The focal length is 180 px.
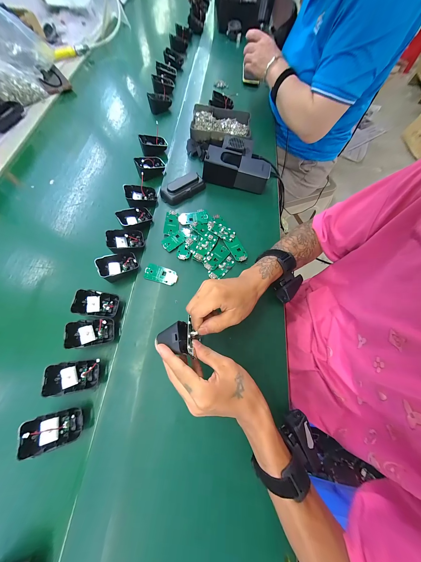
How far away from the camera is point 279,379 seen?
0.312 metres

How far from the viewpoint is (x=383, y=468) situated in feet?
0.718

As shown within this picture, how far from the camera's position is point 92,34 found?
32.54 inches

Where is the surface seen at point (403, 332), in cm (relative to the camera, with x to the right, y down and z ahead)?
(21.9, 5.8, 20.7)

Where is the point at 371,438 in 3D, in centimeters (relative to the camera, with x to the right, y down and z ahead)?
(24.4, 23.9, 27.7)

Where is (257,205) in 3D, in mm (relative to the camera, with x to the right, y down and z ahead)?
(118, -188, 452)

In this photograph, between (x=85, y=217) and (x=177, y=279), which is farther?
(x=85, y=217)

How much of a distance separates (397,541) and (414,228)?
13.01 inches

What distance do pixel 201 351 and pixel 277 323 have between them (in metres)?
0.181

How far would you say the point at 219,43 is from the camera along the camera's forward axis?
0.759 metres

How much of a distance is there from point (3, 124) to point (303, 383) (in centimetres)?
101.3

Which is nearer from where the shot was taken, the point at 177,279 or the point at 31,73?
the point at 177,279

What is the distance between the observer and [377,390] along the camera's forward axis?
0.795 ft

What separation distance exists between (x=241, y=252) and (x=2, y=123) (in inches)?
29.55

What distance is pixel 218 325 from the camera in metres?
0.257

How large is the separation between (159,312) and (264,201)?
0.366 metres

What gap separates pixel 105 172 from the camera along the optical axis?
476 mm

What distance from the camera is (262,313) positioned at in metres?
0.359

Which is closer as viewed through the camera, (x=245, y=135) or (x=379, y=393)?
(x=379, y=393)

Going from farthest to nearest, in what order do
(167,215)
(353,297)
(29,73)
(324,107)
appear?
(29,73) > (324,107) > (167,215) > (353,297)

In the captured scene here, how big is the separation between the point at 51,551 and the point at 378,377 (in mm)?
487

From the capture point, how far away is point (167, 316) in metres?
0.338

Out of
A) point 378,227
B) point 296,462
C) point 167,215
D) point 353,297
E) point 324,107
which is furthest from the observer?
point 324,107
